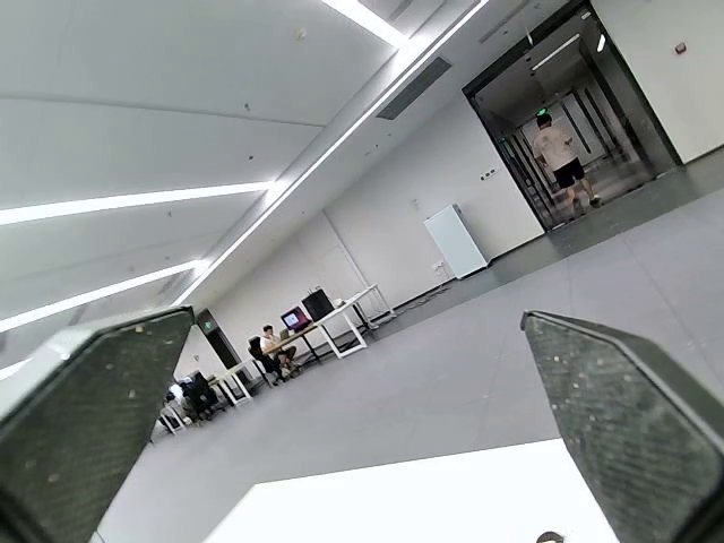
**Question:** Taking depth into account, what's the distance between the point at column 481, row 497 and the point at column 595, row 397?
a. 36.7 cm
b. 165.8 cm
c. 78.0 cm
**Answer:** a

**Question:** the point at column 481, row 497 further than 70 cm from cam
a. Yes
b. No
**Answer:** b

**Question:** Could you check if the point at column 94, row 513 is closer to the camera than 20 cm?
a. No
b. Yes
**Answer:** b

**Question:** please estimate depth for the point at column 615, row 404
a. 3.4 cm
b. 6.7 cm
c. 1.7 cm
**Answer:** b

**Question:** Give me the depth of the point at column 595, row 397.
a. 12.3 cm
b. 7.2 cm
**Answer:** b

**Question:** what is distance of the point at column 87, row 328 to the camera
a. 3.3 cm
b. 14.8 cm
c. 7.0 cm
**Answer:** c

